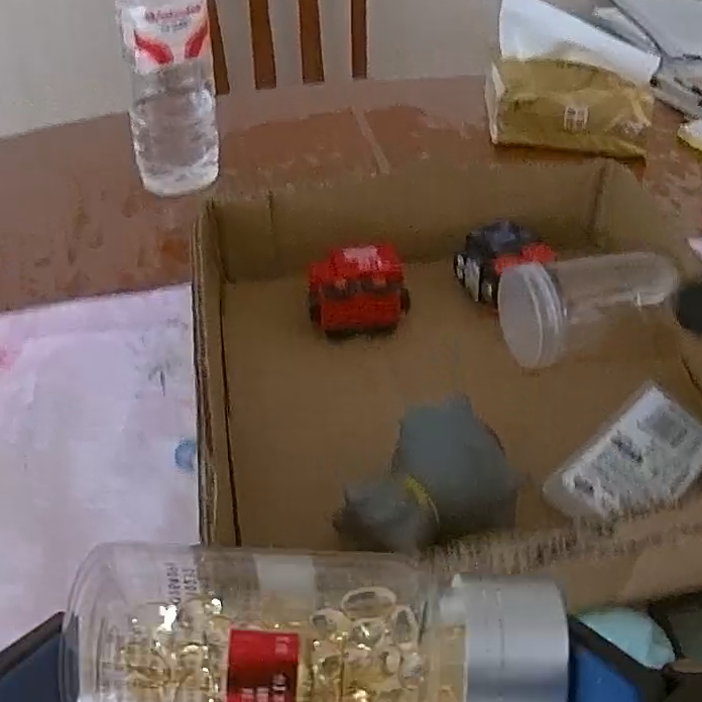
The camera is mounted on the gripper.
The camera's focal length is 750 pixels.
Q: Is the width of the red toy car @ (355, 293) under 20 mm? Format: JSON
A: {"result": false}
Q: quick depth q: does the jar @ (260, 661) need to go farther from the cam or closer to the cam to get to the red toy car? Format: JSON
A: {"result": "farther"}
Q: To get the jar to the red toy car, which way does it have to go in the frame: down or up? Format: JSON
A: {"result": "up"}
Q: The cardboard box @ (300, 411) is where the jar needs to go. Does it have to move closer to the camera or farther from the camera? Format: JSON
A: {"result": "farther"}
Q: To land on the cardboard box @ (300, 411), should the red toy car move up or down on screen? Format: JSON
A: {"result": "down"}
